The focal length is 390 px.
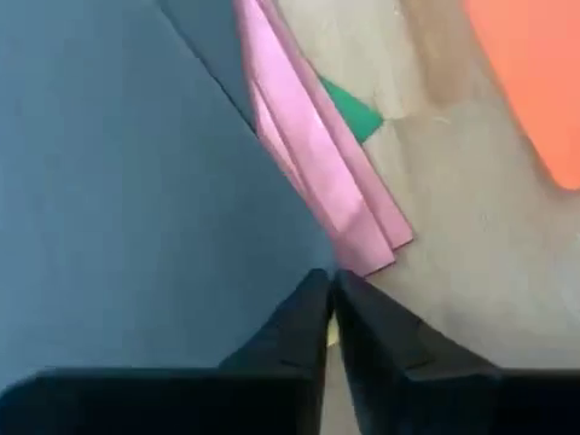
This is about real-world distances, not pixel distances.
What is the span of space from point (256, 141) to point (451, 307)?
0.262ft

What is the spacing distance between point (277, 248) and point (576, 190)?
85 millimetres

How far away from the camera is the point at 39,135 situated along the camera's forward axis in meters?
0.152

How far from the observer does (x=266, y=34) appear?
0.147 metres

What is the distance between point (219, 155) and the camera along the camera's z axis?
13.5cm

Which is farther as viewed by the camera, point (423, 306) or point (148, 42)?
point (148, 42)

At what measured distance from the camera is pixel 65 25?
16.0 cm

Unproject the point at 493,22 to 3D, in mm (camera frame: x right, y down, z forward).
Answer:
(67, -64, 127)

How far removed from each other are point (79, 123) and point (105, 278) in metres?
0.062

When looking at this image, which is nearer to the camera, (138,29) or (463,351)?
(463,351)

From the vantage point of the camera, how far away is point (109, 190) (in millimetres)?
139

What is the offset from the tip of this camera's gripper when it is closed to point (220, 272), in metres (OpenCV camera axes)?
(-0.034, -0.003, 0.013)

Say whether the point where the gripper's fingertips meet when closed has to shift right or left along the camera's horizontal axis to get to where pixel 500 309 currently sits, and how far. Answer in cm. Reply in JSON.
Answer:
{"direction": "right", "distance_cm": 4.1}

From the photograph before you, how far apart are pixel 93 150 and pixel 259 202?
6.8cm

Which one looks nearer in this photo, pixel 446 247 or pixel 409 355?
pixel 409 355

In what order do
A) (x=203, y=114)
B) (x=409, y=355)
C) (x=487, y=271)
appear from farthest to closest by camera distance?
(x=203, y=114), (x=487, y=271), (x=409, y=355)

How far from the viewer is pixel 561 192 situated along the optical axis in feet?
0.338

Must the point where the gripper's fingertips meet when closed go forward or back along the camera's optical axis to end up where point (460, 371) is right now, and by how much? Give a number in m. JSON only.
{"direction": "back", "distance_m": 0.054}

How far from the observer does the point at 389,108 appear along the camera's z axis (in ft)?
0.417

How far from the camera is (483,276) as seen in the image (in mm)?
102

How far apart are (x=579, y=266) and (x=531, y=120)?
44 mm

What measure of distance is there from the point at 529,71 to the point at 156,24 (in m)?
0.134

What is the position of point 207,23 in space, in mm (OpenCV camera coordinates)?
(-32, -75, 151)

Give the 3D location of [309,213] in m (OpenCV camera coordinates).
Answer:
(0.006, -0.001, 0.122)

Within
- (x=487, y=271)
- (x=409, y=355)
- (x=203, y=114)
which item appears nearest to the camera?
(x=409, y=355)

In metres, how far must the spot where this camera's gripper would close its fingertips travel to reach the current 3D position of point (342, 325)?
0.022

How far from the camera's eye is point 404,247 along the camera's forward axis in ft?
0.362
